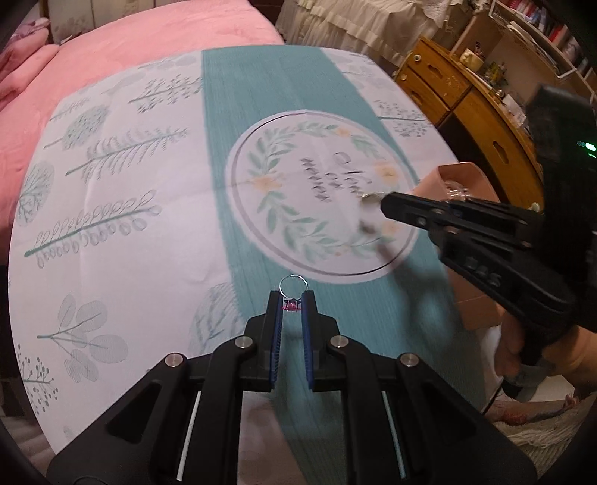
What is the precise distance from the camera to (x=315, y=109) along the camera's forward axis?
259 mm

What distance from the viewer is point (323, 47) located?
106.8 centimetres

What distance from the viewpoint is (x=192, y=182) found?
0.614ft

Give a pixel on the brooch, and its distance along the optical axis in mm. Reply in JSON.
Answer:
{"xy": [371, 195], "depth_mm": 221}

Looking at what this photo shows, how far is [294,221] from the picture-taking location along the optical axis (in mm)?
192

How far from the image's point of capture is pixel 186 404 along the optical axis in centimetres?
5.5

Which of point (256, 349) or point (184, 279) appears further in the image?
point (184, 279)

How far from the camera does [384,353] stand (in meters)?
0.163

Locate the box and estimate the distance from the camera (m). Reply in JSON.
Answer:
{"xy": [462, 179], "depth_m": 0.251}

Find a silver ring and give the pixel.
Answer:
[293,288]

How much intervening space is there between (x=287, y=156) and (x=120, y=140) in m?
0.193

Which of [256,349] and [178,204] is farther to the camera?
[178,204]

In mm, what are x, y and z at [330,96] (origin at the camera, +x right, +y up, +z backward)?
(54, 195, -279)

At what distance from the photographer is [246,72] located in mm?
270

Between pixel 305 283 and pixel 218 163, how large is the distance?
0.133 metres

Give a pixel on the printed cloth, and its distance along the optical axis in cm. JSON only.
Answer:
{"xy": [123, 239], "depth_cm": 15.5}

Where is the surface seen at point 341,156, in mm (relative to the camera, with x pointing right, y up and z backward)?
(53, 84, -233)

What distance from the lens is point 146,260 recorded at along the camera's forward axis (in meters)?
0.154

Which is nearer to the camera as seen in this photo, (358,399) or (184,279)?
(358,399)

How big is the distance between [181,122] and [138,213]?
117 mm

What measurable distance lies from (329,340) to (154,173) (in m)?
0.202
